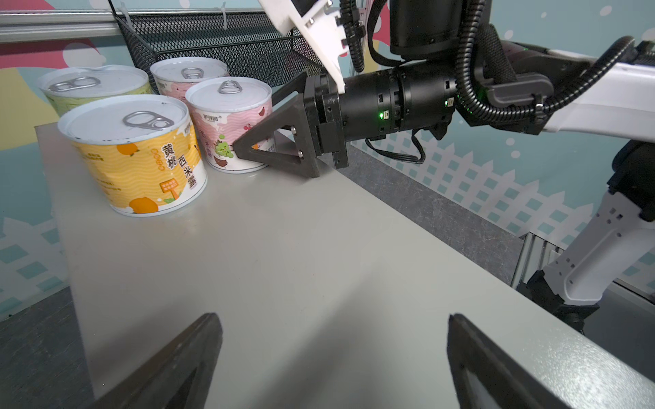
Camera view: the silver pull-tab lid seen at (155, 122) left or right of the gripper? left
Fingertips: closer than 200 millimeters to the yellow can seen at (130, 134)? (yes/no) yes
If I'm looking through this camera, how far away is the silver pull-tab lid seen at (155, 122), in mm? 166
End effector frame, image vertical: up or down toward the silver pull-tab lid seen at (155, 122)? up
